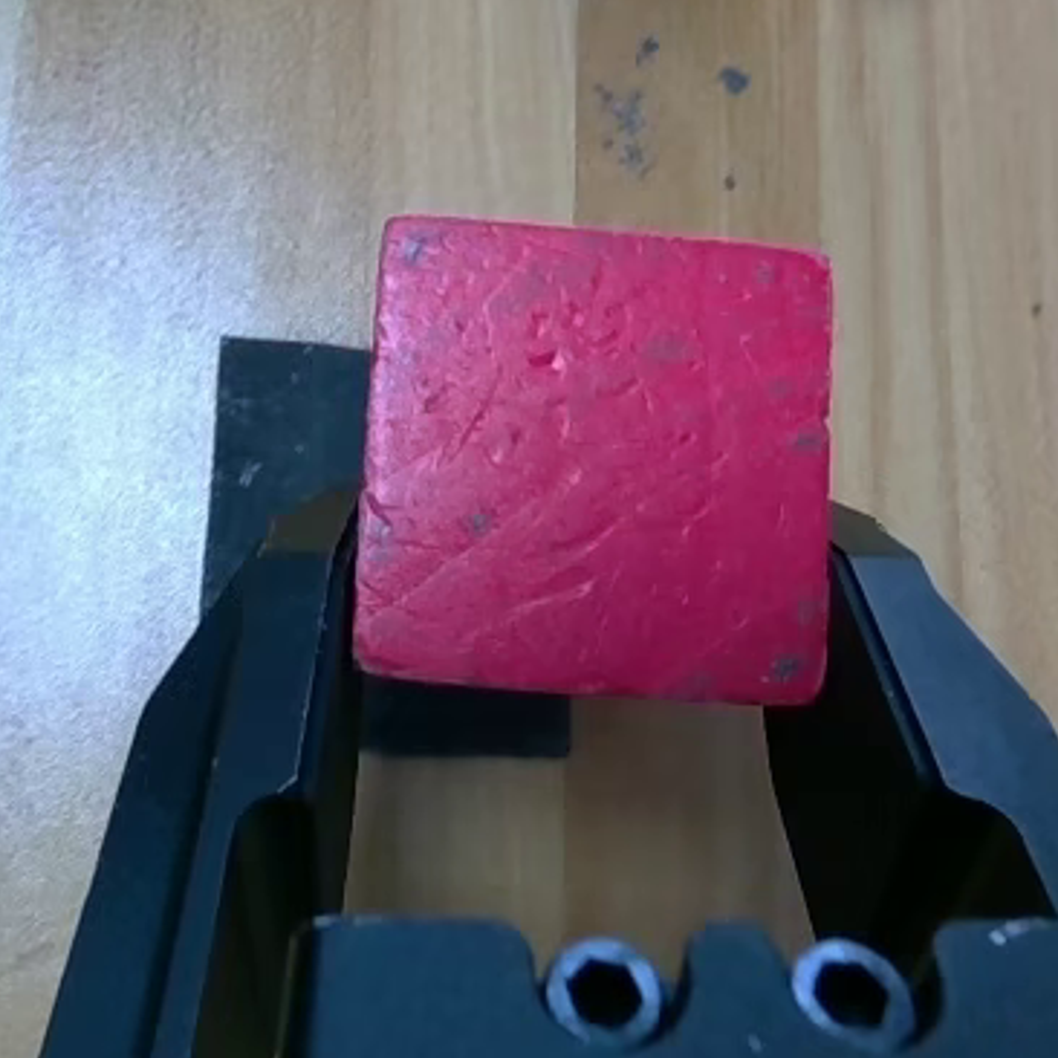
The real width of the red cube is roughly 4 centimeters.
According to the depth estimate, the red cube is 10 centimeters from the camera.
